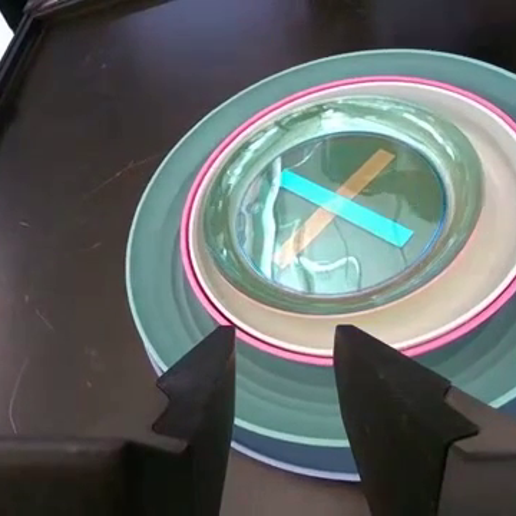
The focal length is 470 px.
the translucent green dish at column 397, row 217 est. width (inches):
6.0
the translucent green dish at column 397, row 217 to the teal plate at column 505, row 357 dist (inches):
3.6
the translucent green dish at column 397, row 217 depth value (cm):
25.2
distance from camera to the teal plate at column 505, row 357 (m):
0.190
